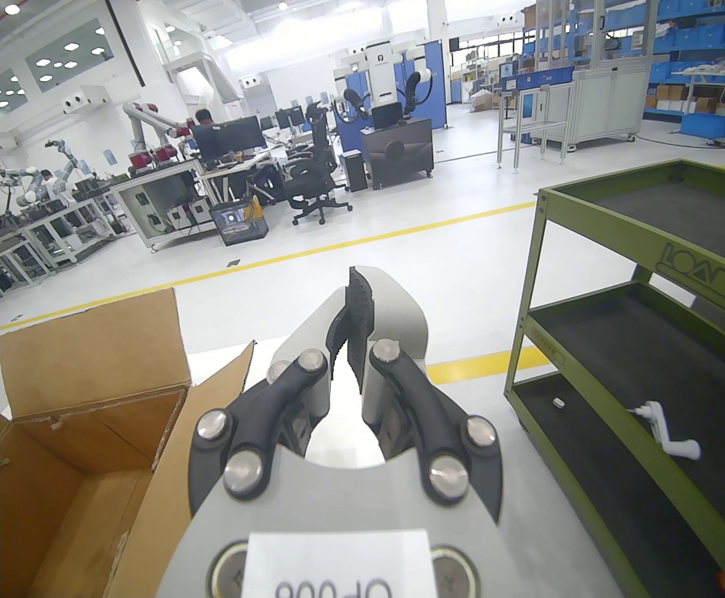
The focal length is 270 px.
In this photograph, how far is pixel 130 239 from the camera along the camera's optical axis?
160.69 inches

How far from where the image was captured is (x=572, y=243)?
65.40 inches

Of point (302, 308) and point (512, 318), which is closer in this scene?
point (512, 318)

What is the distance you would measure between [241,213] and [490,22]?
6.267m

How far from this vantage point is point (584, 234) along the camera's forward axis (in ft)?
1.434

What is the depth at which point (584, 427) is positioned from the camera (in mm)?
719

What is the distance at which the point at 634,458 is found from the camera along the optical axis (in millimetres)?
625

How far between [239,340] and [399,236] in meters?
1.446

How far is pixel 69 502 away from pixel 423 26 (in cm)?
755.9

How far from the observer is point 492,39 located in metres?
5.134

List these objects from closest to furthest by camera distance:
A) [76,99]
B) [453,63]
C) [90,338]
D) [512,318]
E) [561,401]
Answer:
[90,338] < [561,401] < [512,318] < [76,99] < [453,63]

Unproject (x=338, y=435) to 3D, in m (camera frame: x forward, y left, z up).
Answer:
(0.393, 0.021, -0.215)

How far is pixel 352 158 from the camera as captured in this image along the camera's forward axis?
3116mm

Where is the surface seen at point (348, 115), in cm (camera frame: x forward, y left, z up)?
(323.5, 5.6, 209.8)

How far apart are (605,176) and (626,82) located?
155.39 inches

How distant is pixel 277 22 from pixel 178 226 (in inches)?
197.63

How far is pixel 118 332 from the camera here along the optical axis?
12.75 inches

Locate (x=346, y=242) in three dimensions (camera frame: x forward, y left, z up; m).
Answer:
(2.399, 0.061, 0.406)

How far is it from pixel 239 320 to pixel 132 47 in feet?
18.001

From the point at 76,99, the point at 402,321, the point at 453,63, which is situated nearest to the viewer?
the point at 402,321

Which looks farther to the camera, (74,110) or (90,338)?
(74,110)

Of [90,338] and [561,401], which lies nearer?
[90,338]

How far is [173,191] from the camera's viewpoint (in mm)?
3286
